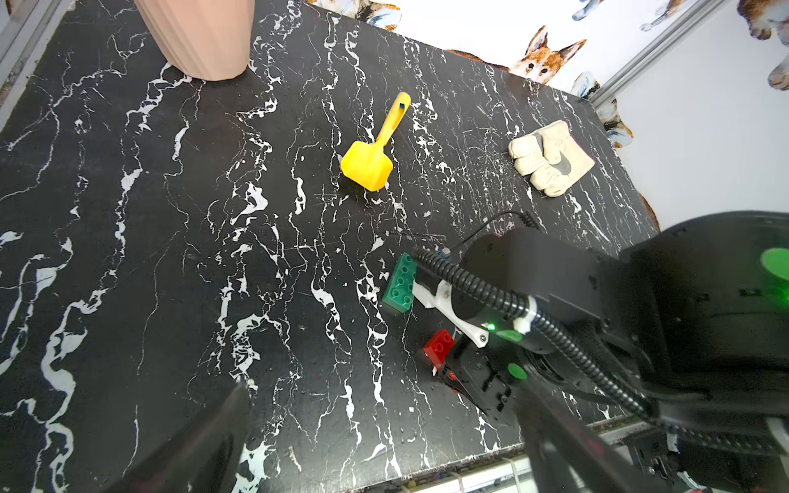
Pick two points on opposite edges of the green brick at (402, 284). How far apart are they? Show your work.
True span ≈ 6.4 cm
Endpoints: (395, 309), (411, 257)
Span in the image = √((411 − 395)² + (309 − 257)²) = 54 px
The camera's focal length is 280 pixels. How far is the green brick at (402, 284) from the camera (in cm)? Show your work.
Distance = focal length × true span / span in the image = 280 × 6.4 / 54 = 33.2 cm
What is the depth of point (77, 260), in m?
0.252
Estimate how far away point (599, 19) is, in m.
0.635
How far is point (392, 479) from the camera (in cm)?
27.4
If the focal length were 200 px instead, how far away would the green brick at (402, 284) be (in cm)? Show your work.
Distance = focal length × true span / span in the image = 200 × 6.4 / 54 = 23.7 cm
